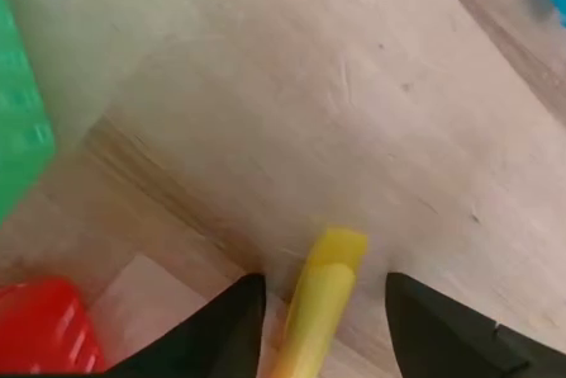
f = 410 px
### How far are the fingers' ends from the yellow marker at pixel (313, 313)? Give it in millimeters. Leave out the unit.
8

